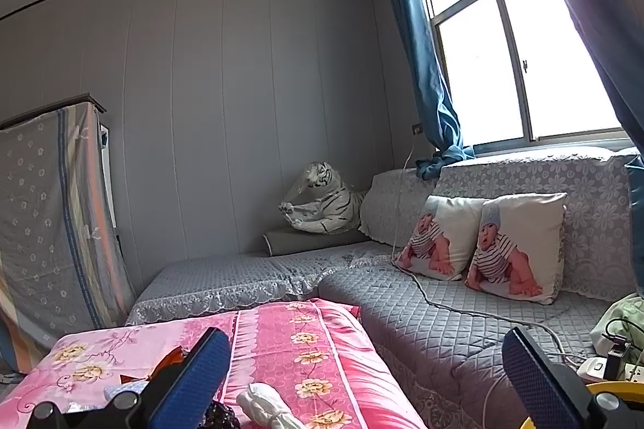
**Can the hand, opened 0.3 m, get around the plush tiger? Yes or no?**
no

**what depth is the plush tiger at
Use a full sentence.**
Looking through the camera, the plush tiger is about 2.38 m away.

